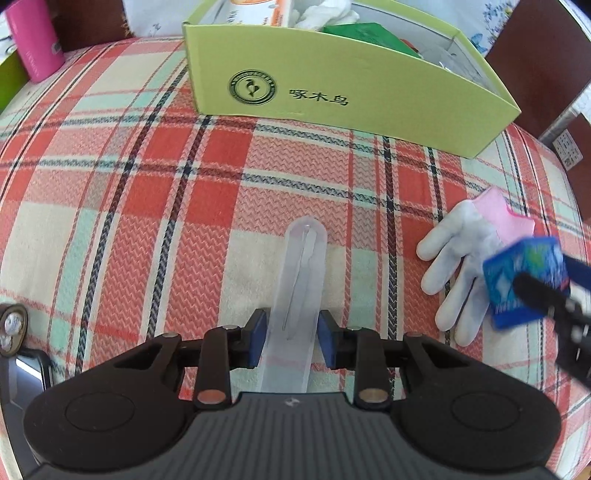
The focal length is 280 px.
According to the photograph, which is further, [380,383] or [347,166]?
[347,166]

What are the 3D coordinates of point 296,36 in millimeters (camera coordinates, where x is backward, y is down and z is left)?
(-133, -134, -3)

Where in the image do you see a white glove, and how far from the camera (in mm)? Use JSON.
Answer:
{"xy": [454, 259], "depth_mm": 182}

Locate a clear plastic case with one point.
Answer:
[301,281]

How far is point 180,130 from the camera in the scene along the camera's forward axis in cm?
19.4

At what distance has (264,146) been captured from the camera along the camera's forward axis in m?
0.200

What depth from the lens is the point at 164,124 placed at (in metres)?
0.195

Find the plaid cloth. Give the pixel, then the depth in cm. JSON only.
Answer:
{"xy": [155, 192], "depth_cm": 17.6}

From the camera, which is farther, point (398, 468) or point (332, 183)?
point (332, 183)

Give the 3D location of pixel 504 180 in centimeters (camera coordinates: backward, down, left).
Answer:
(-24.3, -8.1, -25.0)

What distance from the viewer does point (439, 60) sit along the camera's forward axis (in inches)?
10.04

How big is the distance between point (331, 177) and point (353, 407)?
0.170 m

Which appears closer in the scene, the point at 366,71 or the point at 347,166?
the point at 366,71

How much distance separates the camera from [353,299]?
172 mm

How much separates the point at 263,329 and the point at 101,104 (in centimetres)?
26.1

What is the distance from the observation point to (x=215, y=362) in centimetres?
7.6

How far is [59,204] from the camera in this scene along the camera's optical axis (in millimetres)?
160

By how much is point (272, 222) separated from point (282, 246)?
0.058ft

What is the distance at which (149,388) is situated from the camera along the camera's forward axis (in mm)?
59

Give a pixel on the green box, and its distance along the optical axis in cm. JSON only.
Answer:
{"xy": [332, 89], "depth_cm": 17.6}

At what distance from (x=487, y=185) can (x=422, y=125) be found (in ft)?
0.354
